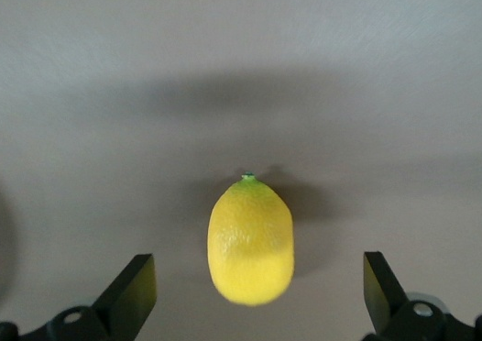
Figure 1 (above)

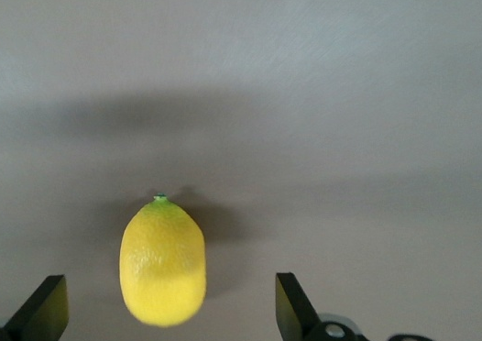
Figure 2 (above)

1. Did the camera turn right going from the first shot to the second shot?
yes
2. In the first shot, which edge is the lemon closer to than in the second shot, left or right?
right
